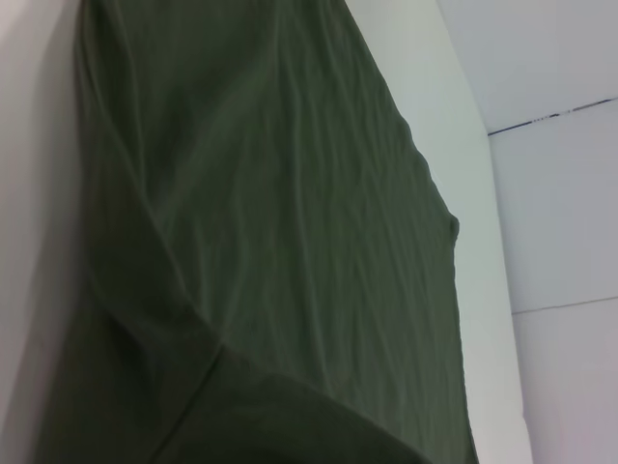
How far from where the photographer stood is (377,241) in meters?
0.439

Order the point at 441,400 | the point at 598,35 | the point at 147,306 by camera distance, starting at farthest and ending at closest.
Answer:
the point at 598,35, the point at 441,400, the point at 147,306

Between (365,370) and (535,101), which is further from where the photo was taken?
(535,101)

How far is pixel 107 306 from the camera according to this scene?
0.614ft

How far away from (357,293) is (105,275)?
0.216 m

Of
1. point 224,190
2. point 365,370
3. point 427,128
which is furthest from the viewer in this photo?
point 427,128

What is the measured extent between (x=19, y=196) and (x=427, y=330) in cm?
38.9

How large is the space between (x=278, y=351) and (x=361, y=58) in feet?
0.965

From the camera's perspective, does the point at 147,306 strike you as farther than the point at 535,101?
No

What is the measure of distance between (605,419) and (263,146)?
764 mm

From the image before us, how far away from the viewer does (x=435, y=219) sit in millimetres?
614

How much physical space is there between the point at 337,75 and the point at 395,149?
0.128 meters

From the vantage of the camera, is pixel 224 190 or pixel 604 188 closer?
pixel 224 190

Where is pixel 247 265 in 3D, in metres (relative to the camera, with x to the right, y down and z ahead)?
(-0.025, 0.013, 0.268)

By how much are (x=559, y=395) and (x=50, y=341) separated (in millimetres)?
876

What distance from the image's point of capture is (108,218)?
0.639 ft

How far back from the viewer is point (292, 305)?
298 mm

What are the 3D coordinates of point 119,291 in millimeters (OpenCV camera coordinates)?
(-59, 18, 191)

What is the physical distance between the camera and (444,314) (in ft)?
1.857

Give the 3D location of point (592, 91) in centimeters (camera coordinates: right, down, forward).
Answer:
(51.2, -25.6, 105.1)

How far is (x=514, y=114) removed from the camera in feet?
3.635

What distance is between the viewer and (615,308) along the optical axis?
2.982 feet

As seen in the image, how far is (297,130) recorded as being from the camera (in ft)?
1.141
